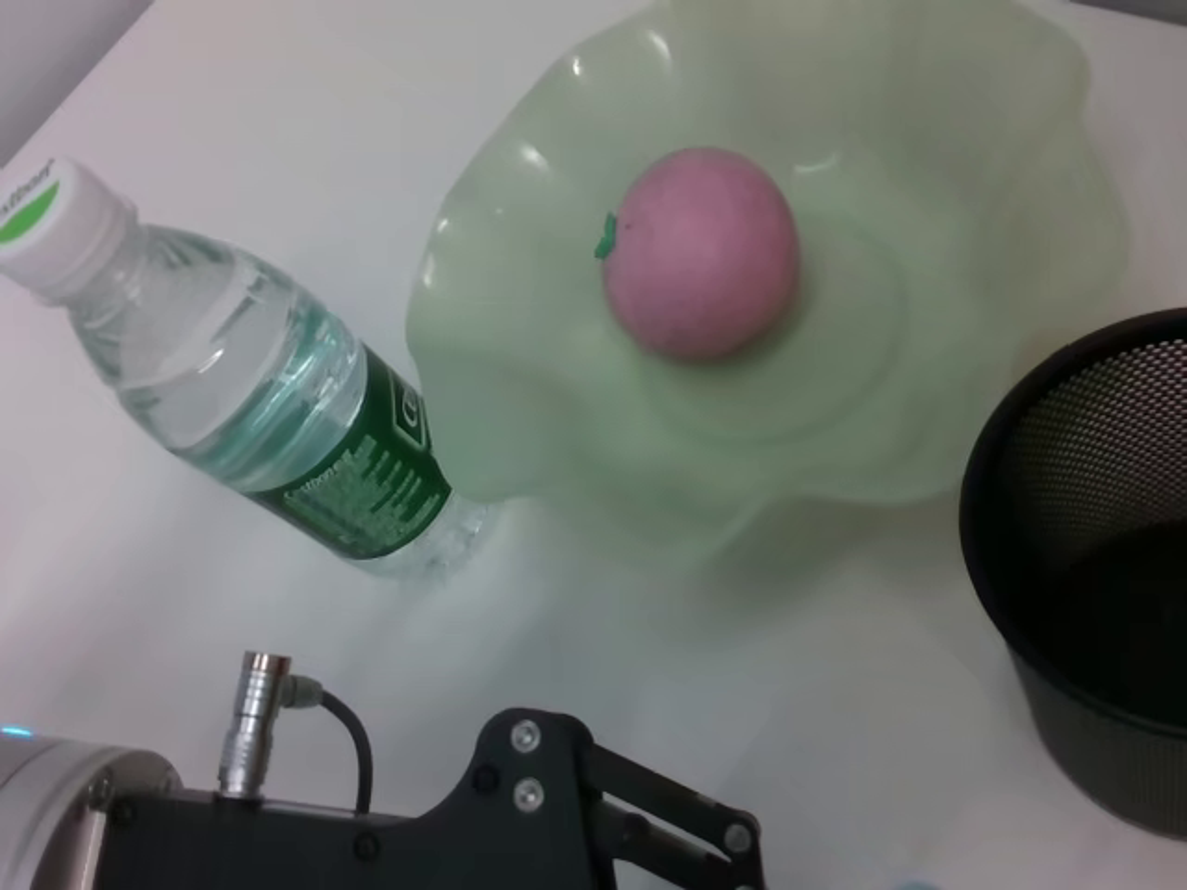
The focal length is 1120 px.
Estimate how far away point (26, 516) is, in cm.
49.7
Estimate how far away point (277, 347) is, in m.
0.30
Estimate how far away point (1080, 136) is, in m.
0.30
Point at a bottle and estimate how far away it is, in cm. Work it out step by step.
Position in the image: (216, 351)
Edges: (177, 455), (288, 278)
Span in pixels = √((288 − 177)² + (455 − 278)²) = 209 px
Physical span ≈ 5.8 cm
Depth = focal length × physical span / span in pixels = 1120 × 5.8 / 209 = 31.1 cm
